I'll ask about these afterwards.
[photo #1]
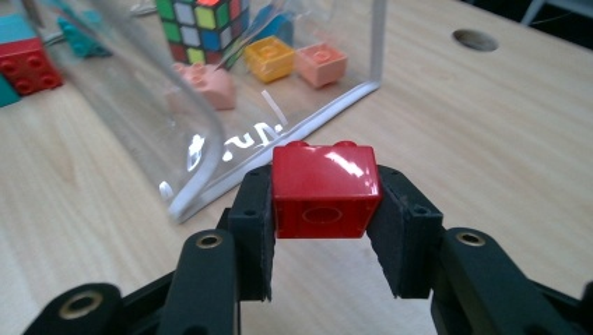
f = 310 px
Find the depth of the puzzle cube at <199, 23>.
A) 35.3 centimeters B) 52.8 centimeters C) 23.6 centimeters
C) 23.6 centimeters
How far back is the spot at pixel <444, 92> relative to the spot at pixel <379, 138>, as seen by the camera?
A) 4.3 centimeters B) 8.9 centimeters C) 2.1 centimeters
A) 4.3 centimeters
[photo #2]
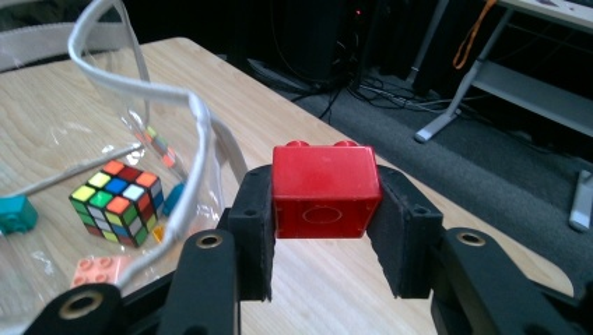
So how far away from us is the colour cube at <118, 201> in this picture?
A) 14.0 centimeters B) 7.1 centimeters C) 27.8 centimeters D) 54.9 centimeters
C) 27.8 centimeters
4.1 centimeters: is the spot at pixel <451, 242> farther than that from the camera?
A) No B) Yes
B) Yes
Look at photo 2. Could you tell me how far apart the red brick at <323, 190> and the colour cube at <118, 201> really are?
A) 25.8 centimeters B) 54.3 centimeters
A) 25.8 centimeters
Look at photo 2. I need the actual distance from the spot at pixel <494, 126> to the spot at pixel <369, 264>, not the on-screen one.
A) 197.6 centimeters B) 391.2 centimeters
A) 197.6 centimeters
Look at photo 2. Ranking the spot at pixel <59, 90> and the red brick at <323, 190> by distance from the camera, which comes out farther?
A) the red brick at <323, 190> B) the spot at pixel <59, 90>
B) the spot at pixel <59, 90>
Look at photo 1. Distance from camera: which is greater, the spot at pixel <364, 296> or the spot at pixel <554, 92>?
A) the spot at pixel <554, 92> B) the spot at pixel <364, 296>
A) the spot at pixel <554, 92>
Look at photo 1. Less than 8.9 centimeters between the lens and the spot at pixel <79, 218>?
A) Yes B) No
B) No
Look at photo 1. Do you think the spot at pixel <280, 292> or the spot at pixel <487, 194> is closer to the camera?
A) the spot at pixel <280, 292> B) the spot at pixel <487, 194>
A) the spot at pixel <280, 292>
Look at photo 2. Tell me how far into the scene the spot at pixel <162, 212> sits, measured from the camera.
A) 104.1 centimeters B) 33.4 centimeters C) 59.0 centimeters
B) 33.4 centimeters
